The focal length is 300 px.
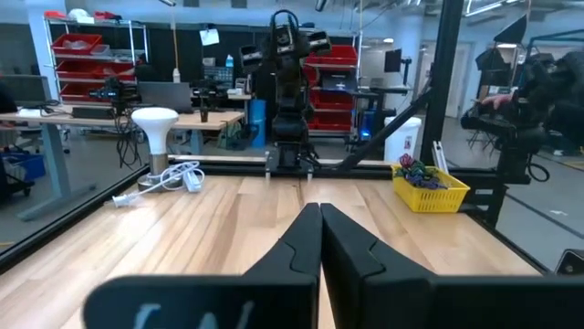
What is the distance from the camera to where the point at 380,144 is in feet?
2.49

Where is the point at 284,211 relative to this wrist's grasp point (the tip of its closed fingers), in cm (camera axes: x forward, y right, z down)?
(46.9, -3.0, 6.8)

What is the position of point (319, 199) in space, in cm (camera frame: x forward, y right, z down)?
(63.9, 5.5, 7.0)

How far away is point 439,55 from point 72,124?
2.17 metres

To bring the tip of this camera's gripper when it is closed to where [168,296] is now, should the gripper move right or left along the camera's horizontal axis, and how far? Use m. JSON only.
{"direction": "left", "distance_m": 0.025}

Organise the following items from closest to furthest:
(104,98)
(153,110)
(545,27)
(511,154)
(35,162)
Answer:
(153,110) → (511,154) → (104,98) → (35,162) → (545,27)

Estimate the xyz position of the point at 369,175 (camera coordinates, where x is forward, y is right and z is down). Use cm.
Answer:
(77.6, 19.6, 2.3)

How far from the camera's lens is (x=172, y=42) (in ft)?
14.72

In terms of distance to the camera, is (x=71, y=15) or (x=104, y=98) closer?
(x=104, y=98)

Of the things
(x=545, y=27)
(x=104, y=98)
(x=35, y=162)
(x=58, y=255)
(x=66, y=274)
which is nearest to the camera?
(x=66, y=274)

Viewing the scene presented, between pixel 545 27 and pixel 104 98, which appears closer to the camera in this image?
pixel 104 98

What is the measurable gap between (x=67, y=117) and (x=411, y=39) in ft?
14.53

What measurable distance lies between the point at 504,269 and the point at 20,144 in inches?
150.54

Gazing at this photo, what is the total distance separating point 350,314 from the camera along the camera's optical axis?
0.222ft

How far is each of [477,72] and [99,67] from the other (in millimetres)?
5756

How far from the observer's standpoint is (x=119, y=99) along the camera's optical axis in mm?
2053

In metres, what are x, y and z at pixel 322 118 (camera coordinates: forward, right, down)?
(4.466, 0.423, -0.735)

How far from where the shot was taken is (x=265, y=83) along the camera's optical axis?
440.2 centimetres

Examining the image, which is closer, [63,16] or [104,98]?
[104,98]

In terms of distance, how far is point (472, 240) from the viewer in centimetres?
49.5

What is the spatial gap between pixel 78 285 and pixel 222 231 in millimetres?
202

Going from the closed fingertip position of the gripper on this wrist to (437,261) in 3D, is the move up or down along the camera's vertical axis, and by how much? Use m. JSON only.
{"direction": "down", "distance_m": 0.120}

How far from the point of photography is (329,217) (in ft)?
0.29

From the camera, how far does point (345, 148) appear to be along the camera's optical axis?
4.22 metres

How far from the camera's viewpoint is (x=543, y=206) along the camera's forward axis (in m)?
2.68

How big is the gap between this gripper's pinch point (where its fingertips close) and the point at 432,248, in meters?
0.43

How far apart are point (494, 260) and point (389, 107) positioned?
3657 millimetres
